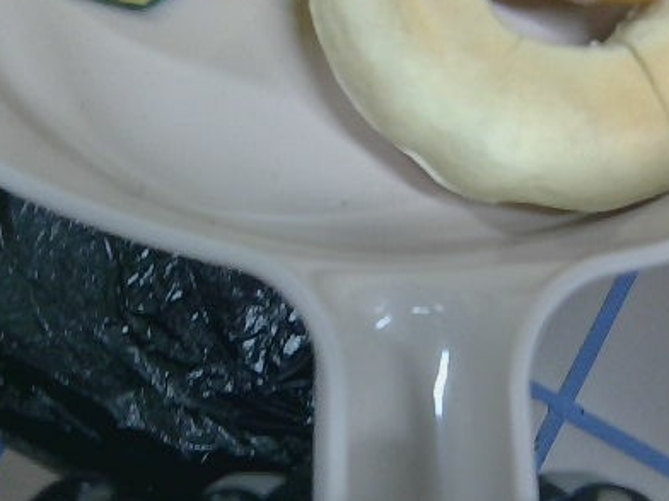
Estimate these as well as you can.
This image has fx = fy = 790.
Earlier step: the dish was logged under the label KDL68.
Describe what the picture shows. A pale, ring-shaped item that looks like bread sits on a smooth light-coloured dish with a handle, with crinkled black plastic and a white surface with blue lines below it.
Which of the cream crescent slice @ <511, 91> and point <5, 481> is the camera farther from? Point <5, 481>.
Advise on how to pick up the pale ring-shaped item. Grip its rounded edge gently so that it isn't squashed or torn.
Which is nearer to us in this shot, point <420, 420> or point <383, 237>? Point <420, 420>.
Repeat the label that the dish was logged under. The dish was logged under the label KDL68.
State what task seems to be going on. Handling food on a dish
